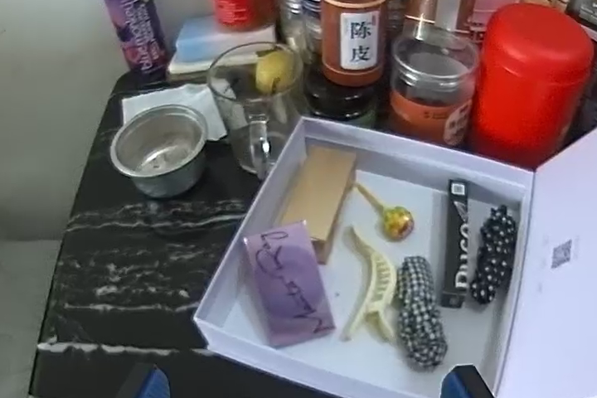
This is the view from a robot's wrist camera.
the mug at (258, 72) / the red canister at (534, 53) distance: 12 inches
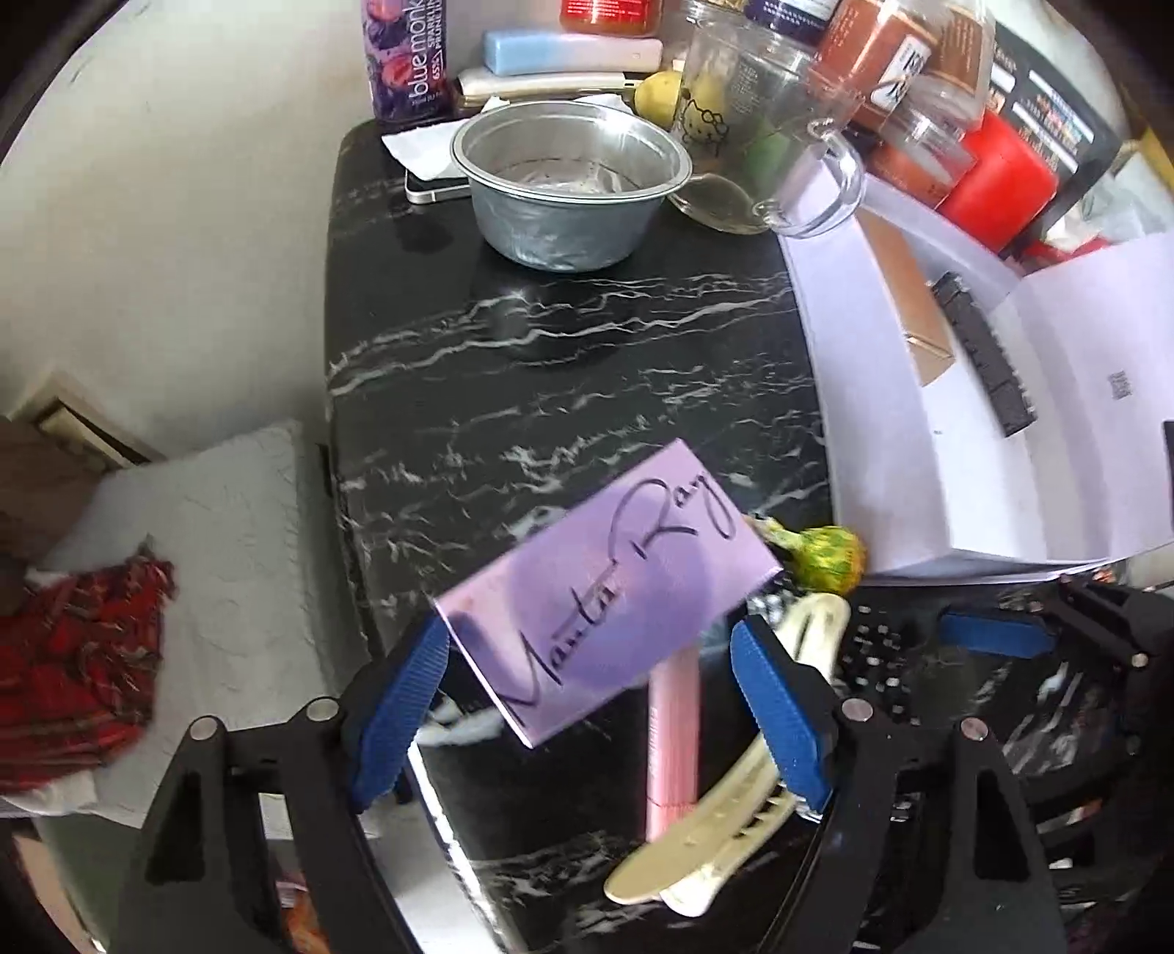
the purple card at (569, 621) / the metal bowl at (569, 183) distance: 8 inches
